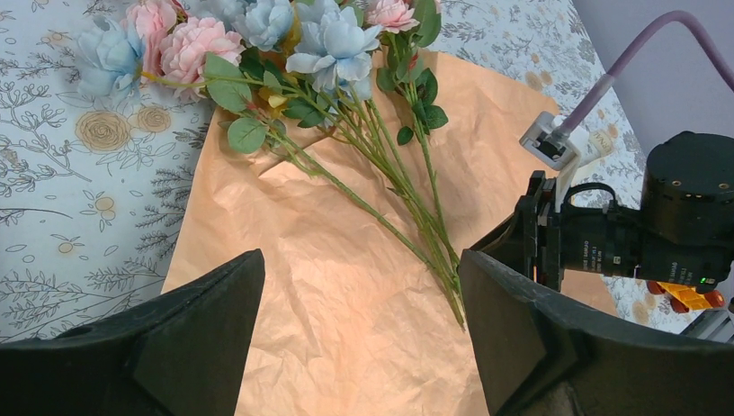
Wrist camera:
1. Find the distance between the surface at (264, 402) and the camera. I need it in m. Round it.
Approx. 0.31 metres
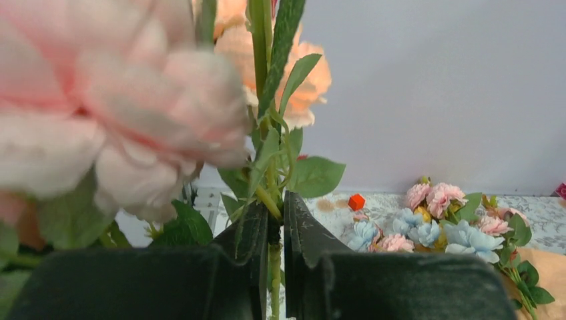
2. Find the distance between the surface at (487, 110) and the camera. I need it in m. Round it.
Approx. 0.58 metres
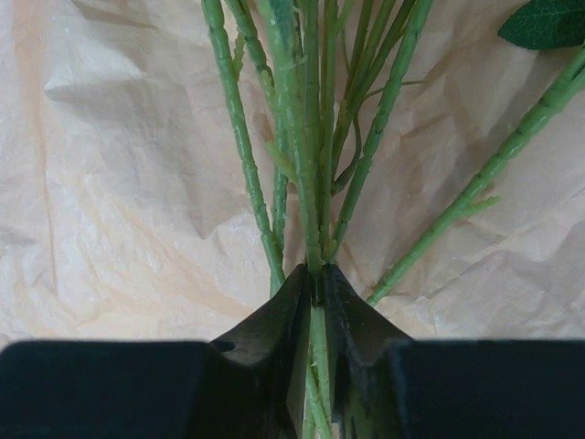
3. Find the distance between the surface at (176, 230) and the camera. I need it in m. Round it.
Approx. 0.18 metres
